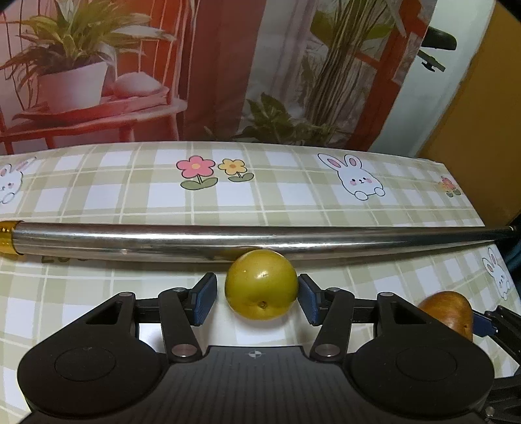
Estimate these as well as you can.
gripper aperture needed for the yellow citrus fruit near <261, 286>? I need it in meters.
roughly 0.045 meters
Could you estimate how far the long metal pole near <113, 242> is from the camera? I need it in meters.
roughly 0.154 meters
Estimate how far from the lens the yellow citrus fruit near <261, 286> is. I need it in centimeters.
roughly 13.8 centimeters
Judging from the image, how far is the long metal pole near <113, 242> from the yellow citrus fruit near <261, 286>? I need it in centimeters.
roughly 11.0 centimeters
